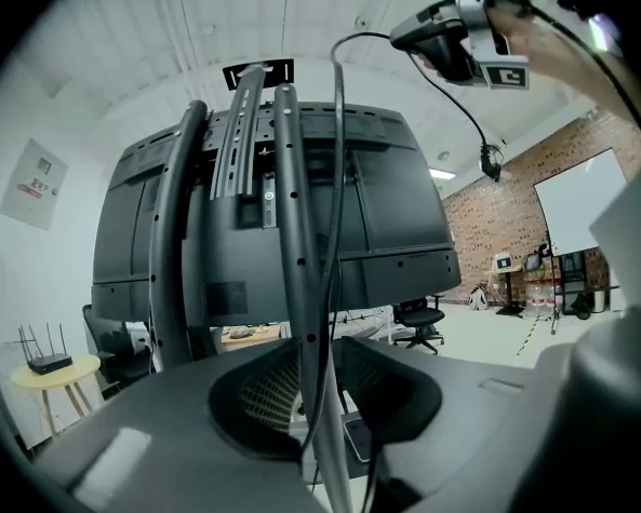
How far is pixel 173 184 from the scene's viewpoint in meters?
0.192

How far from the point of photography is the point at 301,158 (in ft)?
0.709

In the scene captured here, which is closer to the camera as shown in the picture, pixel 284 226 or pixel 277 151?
pixel 284 226

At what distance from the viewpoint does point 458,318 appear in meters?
2.317

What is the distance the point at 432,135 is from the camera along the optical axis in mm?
1800

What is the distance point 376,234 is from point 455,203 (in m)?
3.881

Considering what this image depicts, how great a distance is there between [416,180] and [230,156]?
456mm

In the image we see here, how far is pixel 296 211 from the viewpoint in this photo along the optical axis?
0.196m

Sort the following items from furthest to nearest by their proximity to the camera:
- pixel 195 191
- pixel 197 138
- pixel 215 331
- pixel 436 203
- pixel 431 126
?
pixel 431 126, pixel 215 331, pixel 436 203, pixel 195 191, pixel 197 138

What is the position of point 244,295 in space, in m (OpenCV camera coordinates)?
(-0.128, 0.066, 0.256)

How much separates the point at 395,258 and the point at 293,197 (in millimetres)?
234

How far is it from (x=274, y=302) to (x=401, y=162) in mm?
483

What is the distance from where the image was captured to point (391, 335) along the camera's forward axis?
2.061m

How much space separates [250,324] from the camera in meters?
0.248

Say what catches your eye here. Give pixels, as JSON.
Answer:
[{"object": "black cable", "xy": [339, 144]}]

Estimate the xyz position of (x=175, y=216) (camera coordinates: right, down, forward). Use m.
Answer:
(-0.218, -0.061, 0.194)

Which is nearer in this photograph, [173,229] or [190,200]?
[173,229]

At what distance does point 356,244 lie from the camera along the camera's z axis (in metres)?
0.328
